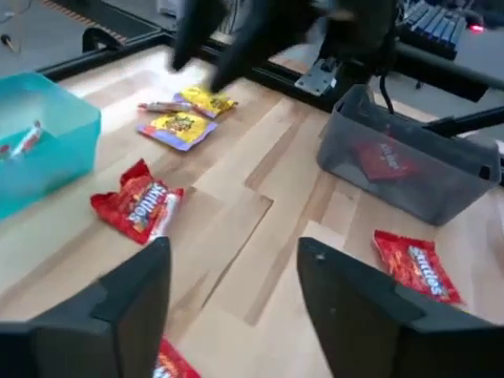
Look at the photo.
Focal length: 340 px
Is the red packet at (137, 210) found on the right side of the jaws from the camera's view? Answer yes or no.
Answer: No.
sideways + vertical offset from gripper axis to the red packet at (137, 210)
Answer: Left by 77 mm; down by 75 mm.
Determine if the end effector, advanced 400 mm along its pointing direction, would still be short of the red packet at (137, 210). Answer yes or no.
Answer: No.
